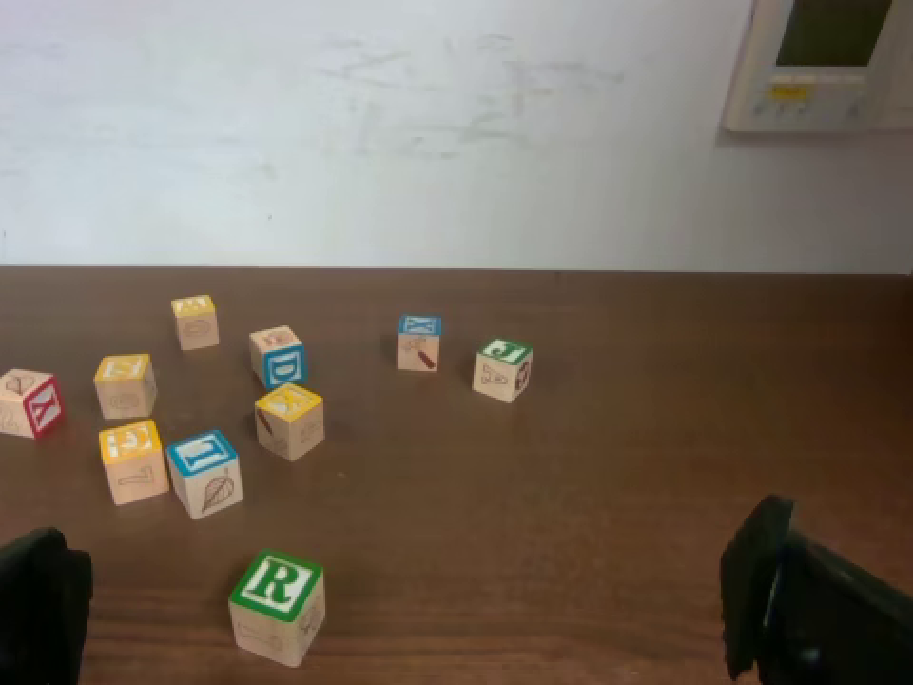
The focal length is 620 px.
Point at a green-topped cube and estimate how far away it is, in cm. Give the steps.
Position in the image: (276, 602)
Endpoints: (237, 590), (322, 623)
Span in the image = √((322 - 237)² + (623 - 590)²) = 91 px
Physical span ≈ 4.0 cm
Depth = focal length × physical span / span in the image = 620 × 4.0 / 91 = 27.3 cm
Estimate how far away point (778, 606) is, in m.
0.081
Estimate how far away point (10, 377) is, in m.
0.388
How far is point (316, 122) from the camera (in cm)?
55.7
